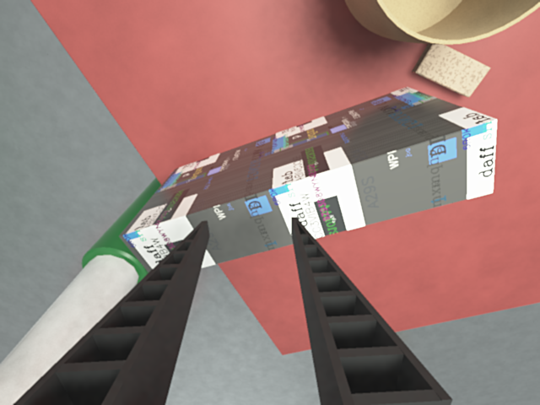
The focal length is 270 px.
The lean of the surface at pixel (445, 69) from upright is 90°.
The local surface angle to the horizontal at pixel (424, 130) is 90°.
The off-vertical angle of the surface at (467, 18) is 3°.
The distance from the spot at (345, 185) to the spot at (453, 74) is 17 cm.
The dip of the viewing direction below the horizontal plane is 59°.
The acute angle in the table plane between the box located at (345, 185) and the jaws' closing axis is 18°.
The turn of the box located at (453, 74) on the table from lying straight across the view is 21°.
